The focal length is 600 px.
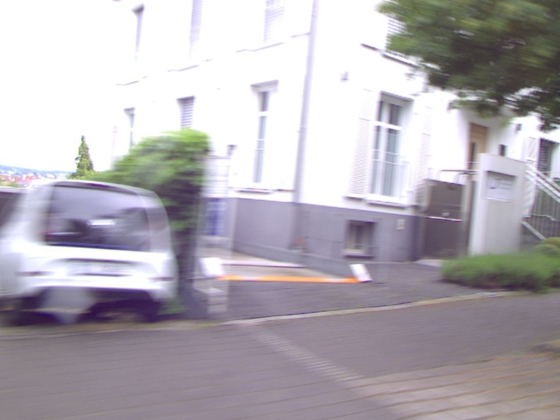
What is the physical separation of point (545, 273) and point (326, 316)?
5.51 m

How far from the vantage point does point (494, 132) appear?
51.2ft

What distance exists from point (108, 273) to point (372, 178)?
27.5 ft

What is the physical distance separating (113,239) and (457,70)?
416cm

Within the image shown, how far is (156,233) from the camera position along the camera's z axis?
6.54 metres

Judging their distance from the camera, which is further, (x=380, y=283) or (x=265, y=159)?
(x=265, y=159)

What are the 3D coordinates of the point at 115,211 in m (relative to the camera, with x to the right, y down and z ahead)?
(-1.68, 0.02, 5.97)

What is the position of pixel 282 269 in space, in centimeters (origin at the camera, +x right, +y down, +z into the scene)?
(2, 84, 874)

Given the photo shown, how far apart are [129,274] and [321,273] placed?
3546mm

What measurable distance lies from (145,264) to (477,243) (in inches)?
330

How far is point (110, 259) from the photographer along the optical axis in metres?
5.83

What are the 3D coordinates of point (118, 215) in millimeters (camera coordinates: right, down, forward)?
(-1614, 54, 5859)

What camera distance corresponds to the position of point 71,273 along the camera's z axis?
220 inches

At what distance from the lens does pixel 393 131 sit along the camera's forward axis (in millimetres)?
13630

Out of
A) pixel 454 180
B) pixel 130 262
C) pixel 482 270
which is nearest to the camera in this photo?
pixel 130 262

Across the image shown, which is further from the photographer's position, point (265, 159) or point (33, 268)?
point (265, 159)

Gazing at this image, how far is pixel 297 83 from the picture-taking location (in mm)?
11799

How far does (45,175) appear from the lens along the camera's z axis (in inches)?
232

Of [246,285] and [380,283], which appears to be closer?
[246,285]

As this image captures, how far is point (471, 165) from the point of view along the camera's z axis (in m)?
15.5

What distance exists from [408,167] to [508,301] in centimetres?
553

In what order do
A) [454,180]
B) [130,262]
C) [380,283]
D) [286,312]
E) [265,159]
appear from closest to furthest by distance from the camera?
1. [130,262]
2. [286,312]
3. [380,283]
4. [265,159]
5. [454,180]

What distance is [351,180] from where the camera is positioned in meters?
12.4
